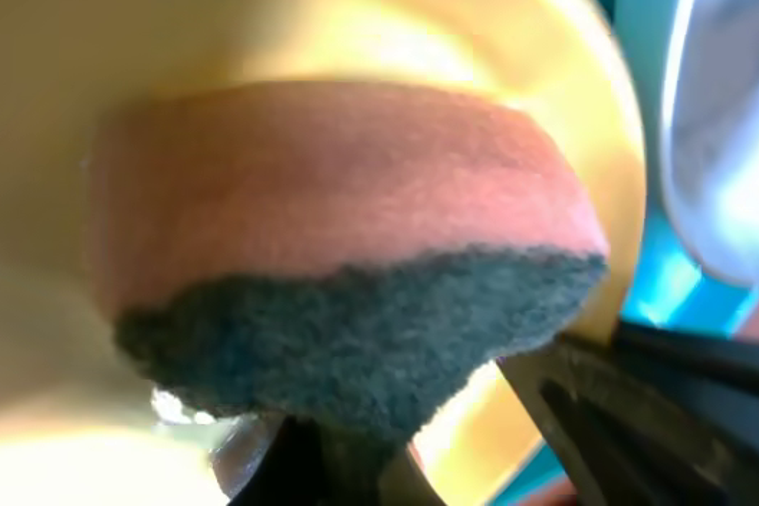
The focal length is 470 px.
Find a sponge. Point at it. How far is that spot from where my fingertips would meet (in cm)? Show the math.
Where the fingertips would meet: pixel (332, 414), depth ≈ 9.5 cm
Sponge: pixel (350, 242), depth ≈ 5.5 cm
Ahead = object depth - fingertip depth = 5.5 - 9.5 = -4.0 cm
Right of the fingertips ≈ 0.2 cm
Down from the fingertips ≈ -3.4 cm
Total distance = √(ahead² + right² + down²) = √((-4.0)² + 0.2² + (-3.4)²) = 5.3 cm
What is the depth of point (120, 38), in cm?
4.9
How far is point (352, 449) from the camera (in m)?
0.065
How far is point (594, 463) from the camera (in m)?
0.096
